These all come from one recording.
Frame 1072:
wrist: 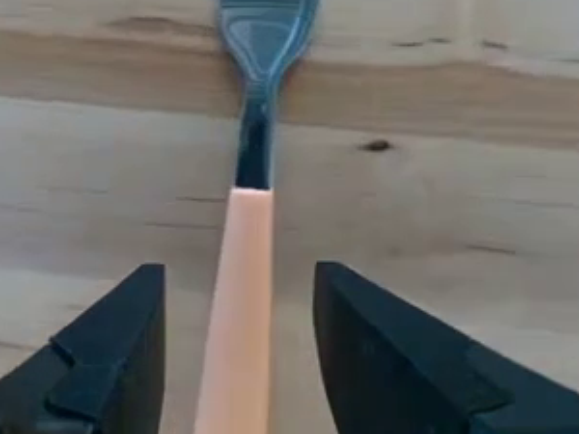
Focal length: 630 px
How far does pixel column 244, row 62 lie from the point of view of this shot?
~15.4 cm
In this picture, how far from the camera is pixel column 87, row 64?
~15.3 cm
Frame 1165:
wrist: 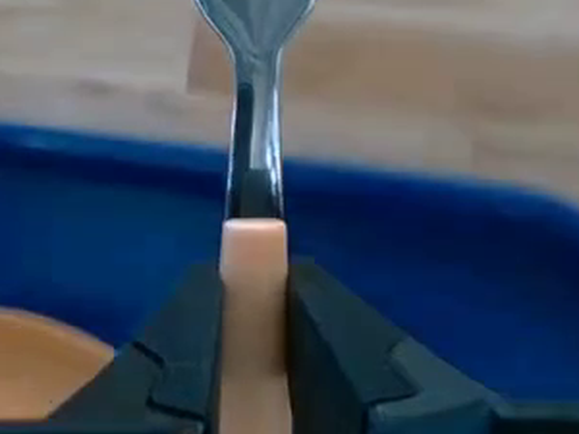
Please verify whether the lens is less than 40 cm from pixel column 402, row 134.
Yes
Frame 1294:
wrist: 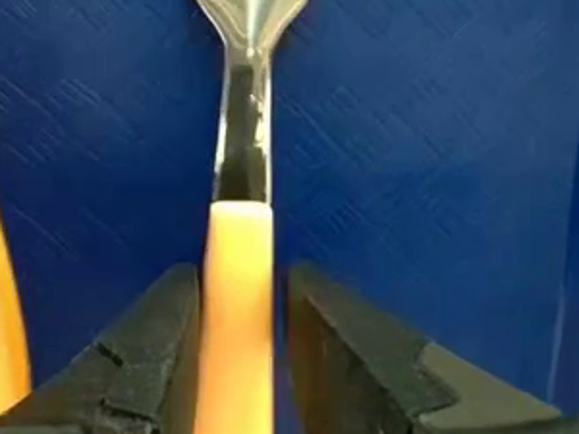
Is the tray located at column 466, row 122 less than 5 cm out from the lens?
No
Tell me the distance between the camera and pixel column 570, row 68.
~12.0 cm
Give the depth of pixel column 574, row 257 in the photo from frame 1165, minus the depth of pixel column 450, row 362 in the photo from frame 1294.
16.7 cm
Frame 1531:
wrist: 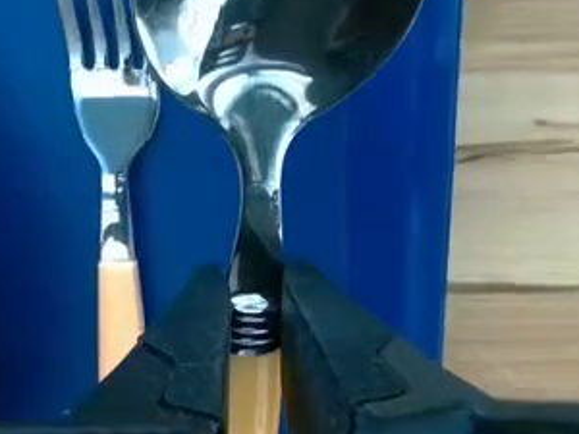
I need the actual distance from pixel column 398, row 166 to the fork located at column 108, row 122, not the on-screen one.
~7.5 cm
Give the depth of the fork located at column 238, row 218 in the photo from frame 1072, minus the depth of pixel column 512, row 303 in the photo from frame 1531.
-3.0 cm
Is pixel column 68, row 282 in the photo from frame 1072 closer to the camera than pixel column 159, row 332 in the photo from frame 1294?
No
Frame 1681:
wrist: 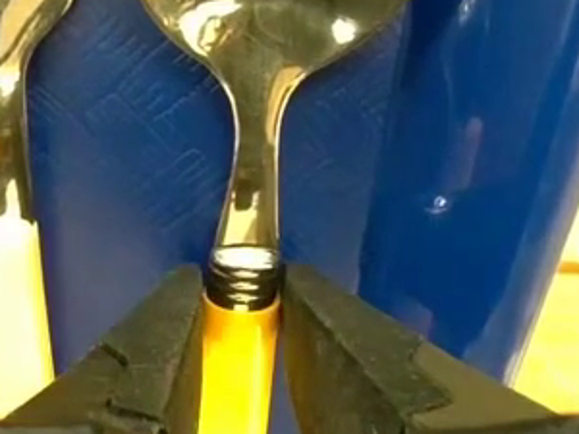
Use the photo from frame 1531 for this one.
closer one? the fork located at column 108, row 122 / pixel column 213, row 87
Pixel column 213, row 87
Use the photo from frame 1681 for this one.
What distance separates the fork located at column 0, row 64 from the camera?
~8.5 cm
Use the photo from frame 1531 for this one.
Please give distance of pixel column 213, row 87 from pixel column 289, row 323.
~4.2 cm
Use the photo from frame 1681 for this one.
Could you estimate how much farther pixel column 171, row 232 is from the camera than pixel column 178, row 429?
~4.1 cm
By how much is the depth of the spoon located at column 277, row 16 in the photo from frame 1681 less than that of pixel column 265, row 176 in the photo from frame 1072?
6.9 cm
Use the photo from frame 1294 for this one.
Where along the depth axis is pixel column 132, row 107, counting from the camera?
~10.5 cm
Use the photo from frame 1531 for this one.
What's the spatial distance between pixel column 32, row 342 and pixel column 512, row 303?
~14.5 cm
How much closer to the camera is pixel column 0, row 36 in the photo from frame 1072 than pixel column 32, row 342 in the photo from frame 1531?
4.6 cm
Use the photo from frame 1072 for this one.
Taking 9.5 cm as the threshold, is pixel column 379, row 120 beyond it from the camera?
Yes
